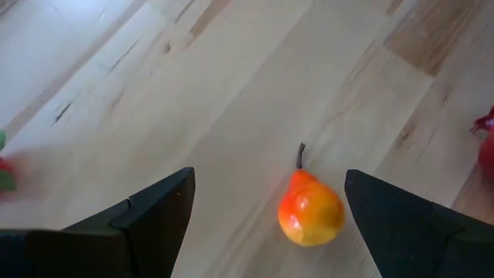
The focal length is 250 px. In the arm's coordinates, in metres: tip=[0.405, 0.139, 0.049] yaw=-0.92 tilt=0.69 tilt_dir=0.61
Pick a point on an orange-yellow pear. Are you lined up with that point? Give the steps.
Orange-yellow pear: at (310, 210)
Going straight down, the gripper lands at: (265, 193)
Gap right in the image ≈ 0.017 m
Gap up in the image ≈ -0.011 m
Image right, in the arm's axes = (cos(yaw), sin(yaw)) = (cos(-0.92), sin(-0.92)) = (0.606, -0.796)
Image up, in the arm's axes = (-sin(yaw), cos(yaw)) = (0.796, 0.606)
Move = gap right · image right + gap up · image up = 0.017 · (0.606, -0.796) + (-0.011) · (0.796, 0.606) = (0.002, -0.020) m
Target = tip + move = (0.405, 0.139) + (0.002, -0.020) = (0.407, 0.119) m
Distance to move = √(0.002² + (-0.020)²) = 0.02010 m
Lined up (within 0.02 m)? 0.02010 ≥ 0.02, so no
